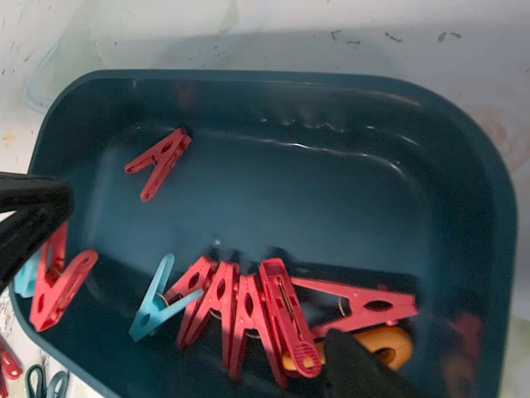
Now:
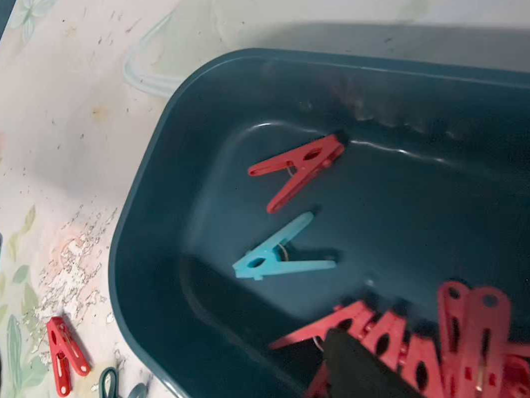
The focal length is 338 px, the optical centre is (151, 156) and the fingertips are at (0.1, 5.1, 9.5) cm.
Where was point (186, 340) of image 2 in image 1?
[90, 324]
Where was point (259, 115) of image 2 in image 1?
[131, 122]
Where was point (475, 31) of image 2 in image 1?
[268, 34]
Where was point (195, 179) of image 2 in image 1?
[88, 183]
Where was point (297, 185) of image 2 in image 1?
[160, 174]
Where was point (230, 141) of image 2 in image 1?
[111, 147]
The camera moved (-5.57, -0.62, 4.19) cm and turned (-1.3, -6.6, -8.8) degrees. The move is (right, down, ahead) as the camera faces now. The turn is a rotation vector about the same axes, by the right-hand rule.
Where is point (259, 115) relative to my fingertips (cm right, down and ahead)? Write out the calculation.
In image 1: (131, 122)
Lens distortion: small
Without the rotation = (131, 122) rotated by (1.3, 6.6, 8.8) degrees = (176, 115)
Disparity in x = 176 − 259 = -83 px
Pixels from centre = 176 − 151 = 25 px
Depth = (focal length × move right − pixels from centre × move ahead) ÷ disparity = (338 × (-5.57) − 25 × 4.19) ÷ (-83) = (-1882.66 − 104.75) ÷ (-83) = -1987.41 ÷ (-83) = 23.9 cm
Right of the camera ≈ 7.6 cm
Down from the camera ≈ -2.7 cm
Offset = (right, down, depth) − fingertips = (7.6, -2.7, 23.9) − (0.1, 5.1, 9.5) = (7.5, -7.8, 14.4) cm
Would closing now pinch that exact spot? no
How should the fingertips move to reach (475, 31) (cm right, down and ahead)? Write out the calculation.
In image 1: (268, 34)
Lens distortion: small
Without the rotation = (268, 34) rotated by (1.3, 6.6, 8.8) degrees = (334, 42)
Disparity in x = 334 − 475 = -141 px
Pixels from centre = 334 − 151 = 183 px
Depth = (focal length × move right − pixels from centre × move ahead) ÷ disparity = (338 × (-5.57) − 183 × 4.19) ÷ (-141) = (-1882.66 − 766.77) ÷ (-141) = -2649.43 ÷ (-141) = 18.8 cm
Right of the camera ≈ 18.0 cm
Down from the camera ≈ -6.6 cm
Offset = (right, down, depth) − fingertips = (18.0, -6.6, 18.8) − (0.1, 5.1, 9.5) = (17.9, -11.7, 9.3) cm
Would closing now pinch that exact spot? no
